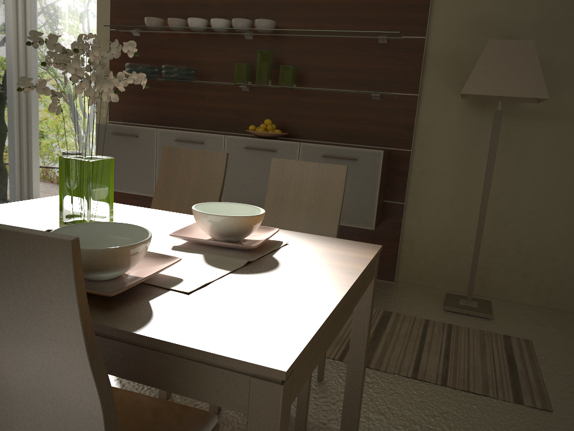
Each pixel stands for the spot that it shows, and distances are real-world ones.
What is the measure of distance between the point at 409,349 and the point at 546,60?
86.2 inches

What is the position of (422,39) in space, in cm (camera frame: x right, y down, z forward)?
(98, -127, 359)

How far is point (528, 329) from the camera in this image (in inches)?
126

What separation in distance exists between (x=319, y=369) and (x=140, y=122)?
3.05 meters

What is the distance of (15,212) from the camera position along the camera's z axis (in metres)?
1.76

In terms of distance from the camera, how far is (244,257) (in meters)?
1.44

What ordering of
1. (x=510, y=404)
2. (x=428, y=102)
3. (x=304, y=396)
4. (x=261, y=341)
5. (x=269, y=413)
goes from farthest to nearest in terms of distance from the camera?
(x=428, y=102) > (x=510, y=404) > (x=304, y=396) > (x=261, y=341) > (x=269, y=413)

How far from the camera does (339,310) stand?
121cm

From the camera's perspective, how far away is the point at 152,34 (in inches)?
170

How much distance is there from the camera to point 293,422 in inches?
79.2

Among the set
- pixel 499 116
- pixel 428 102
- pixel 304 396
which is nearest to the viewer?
pixel 304 396

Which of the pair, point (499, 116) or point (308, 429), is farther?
point (499, 116)

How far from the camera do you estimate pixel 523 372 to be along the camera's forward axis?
8.51ft

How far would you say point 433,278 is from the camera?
386 centimetres

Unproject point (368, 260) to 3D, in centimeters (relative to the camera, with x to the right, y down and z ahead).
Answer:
(25, 14, 154)

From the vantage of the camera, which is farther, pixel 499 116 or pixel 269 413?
pixel 499 116

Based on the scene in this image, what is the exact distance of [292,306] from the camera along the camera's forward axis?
111 centimetres

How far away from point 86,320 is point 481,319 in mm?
3077

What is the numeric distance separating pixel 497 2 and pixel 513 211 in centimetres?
146

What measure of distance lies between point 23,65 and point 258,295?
4.90m

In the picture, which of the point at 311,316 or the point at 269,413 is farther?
the point at 311,316

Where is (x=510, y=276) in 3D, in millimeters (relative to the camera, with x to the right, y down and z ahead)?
(1652, 453, 3667)

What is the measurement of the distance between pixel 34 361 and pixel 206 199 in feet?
5.30
